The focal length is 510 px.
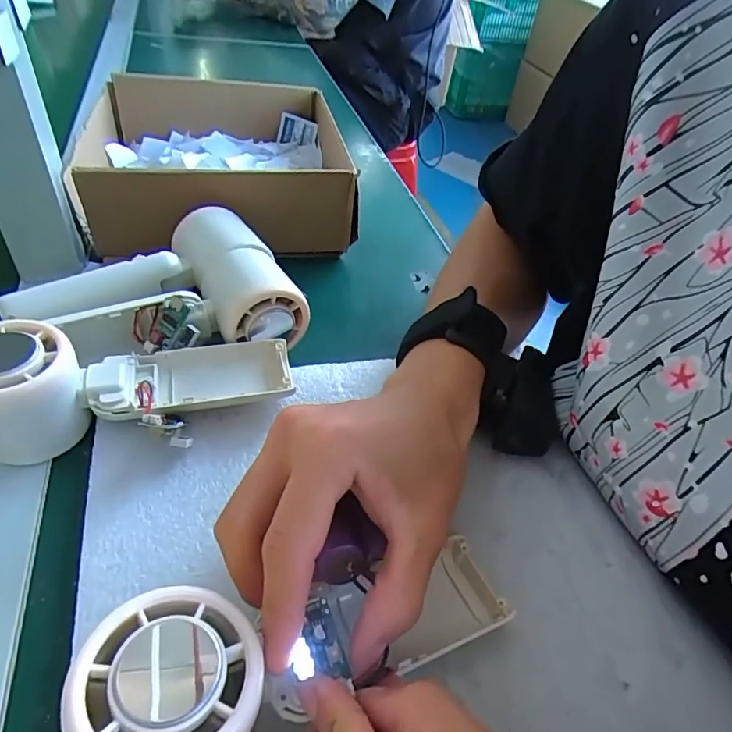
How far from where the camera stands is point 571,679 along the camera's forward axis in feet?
0.699

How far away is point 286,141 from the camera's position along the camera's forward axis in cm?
53.4

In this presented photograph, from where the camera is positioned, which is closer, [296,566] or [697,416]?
[296,566]

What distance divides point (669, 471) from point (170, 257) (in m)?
0.307

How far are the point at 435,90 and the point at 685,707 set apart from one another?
1.406 metres

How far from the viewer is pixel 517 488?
0.278 m

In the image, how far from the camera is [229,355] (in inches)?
12.07

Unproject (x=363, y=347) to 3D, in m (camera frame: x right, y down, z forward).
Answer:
(-0.002, -0.012, 0.348)

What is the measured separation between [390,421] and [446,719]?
3.85 inches

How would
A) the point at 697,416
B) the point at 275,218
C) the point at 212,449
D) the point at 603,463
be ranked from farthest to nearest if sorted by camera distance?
the point at 275,218 > the point at 212,449 > the point at 603,463 > the point at 697,416

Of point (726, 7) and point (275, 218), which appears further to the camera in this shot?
point (275, 218)

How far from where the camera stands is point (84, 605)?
0.213 metres

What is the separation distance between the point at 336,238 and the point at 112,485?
25.8 centimetres

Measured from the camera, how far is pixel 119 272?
31.9 centimetres

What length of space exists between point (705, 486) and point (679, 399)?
39mm

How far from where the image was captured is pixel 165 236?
38.6 centimetres

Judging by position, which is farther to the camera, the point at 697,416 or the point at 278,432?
the point at 697,416

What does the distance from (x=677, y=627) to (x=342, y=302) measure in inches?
11.02

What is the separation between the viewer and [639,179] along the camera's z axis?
8.40 inches

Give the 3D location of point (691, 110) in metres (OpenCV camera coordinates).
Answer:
(0.131, -0.103, 0.206)

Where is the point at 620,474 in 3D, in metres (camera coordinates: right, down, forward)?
(0.119, 0.051, 0.240)

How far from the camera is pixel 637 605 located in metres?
0.233

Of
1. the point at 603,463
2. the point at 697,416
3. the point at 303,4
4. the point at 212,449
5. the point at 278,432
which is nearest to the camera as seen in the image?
the point at 278,432
